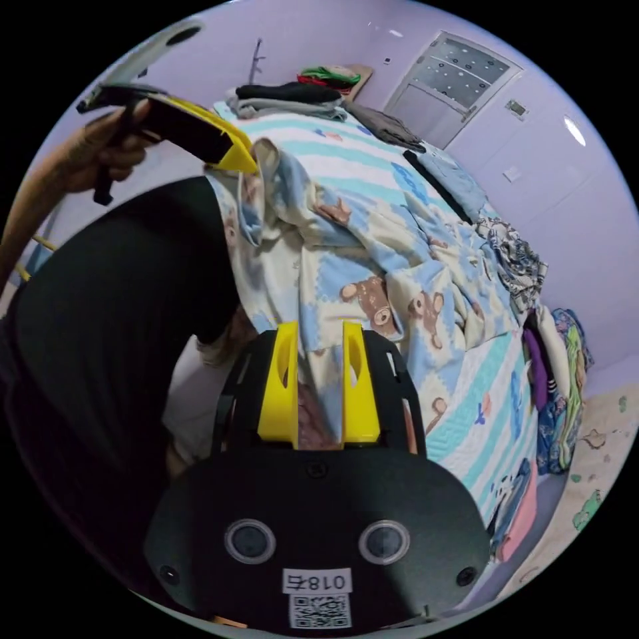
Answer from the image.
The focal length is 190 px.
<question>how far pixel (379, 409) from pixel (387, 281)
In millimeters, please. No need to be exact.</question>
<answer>About 187 mm</answer>
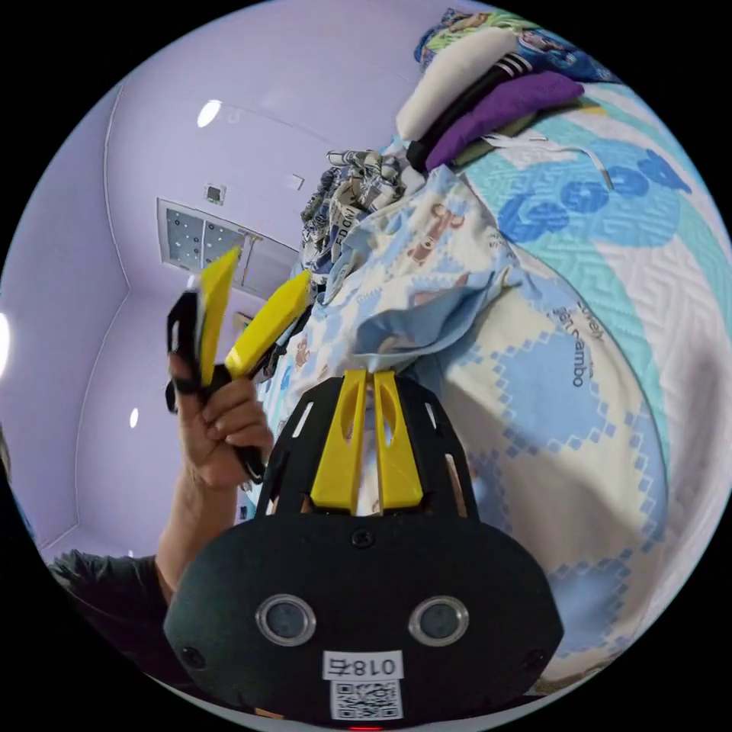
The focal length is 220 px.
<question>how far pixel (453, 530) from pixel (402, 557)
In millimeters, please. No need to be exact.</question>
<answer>About 15 mm</answer>
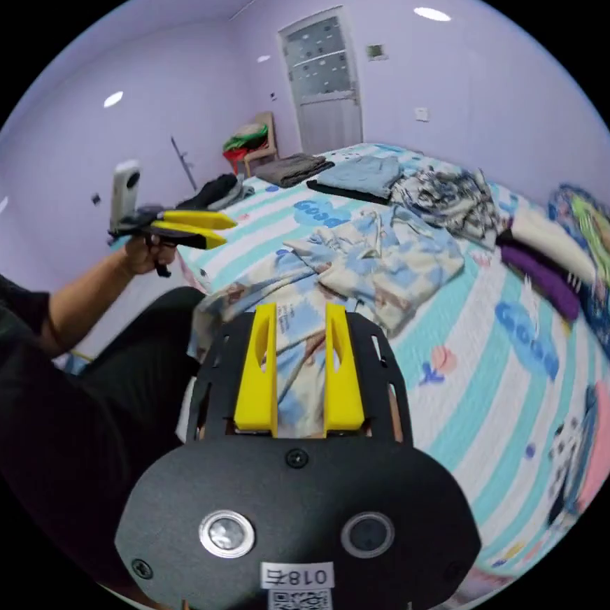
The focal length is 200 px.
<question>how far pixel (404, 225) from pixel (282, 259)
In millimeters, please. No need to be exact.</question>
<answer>About 373 mm</answer>
